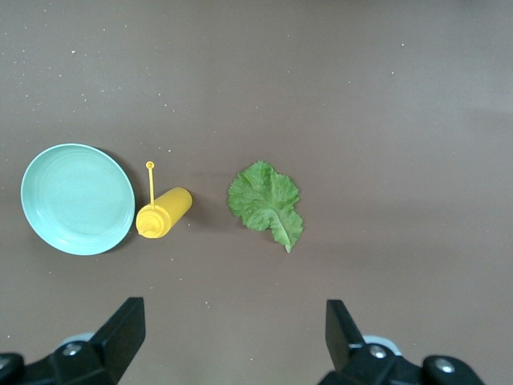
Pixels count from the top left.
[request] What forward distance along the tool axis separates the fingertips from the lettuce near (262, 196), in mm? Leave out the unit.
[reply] 386
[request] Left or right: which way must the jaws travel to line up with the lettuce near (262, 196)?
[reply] right
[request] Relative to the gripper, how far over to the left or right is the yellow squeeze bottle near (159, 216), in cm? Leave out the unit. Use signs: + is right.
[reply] -11.9
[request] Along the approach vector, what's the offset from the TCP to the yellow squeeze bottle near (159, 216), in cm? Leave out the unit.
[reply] 25.2
